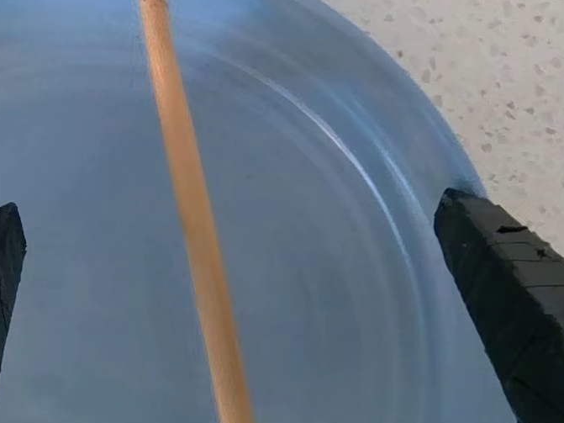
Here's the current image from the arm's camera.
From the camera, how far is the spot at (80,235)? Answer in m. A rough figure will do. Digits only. 0.14
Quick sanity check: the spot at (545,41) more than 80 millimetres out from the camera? Yep
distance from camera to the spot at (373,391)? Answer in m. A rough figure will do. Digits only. 0.16
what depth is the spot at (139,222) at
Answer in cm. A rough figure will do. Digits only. 15
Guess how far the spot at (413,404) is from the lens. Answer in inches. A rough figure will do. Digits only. 6
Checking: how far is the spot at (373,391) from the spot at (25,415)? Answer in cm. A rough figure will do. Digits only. 10
